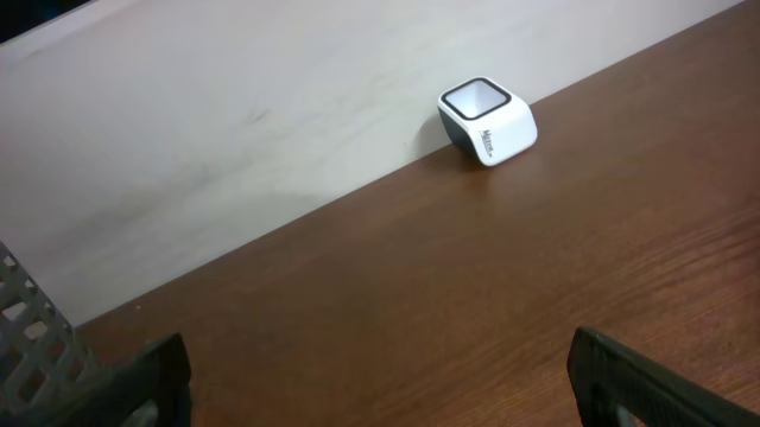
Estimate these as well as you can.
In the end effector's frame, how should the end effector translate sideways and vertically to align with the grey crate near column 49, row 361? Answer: Left by 260mm, down by 163mm.
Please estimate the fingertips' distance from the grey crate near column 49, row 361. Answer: 340mm.
